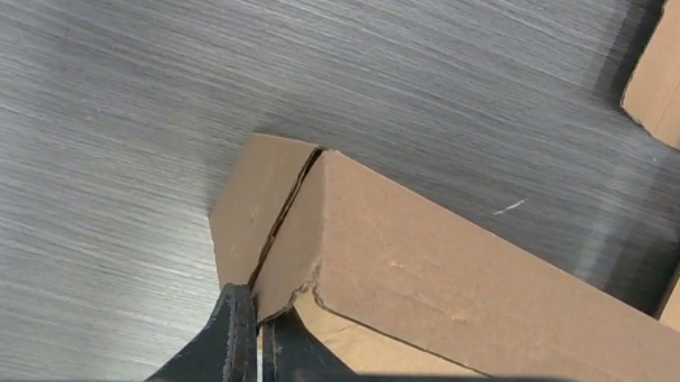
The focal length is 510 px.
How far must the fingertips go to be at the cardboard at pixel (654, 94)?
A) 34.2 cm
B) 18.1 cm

A

